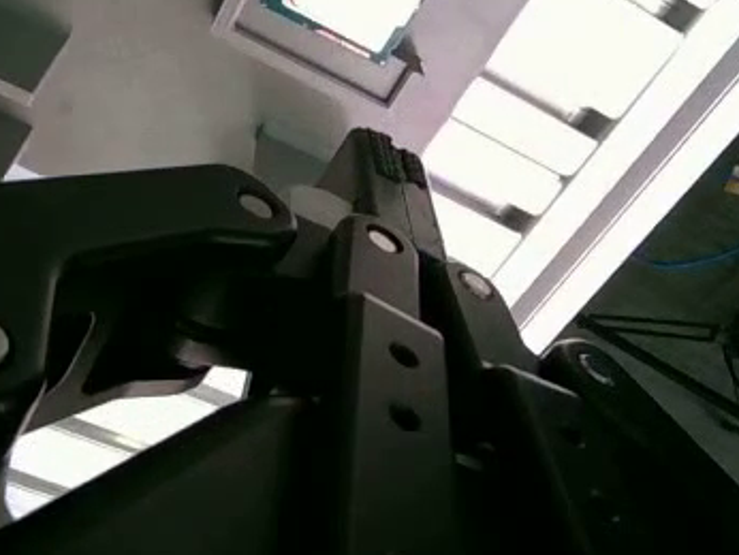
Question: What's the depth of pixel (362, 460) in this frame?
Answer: about 7.7cm

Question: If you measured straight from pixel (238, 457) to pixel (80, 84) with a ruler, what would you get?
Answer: about 18.9cm

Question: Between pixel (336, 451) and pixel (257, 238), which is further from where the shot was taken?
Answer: pixel (257, 238)

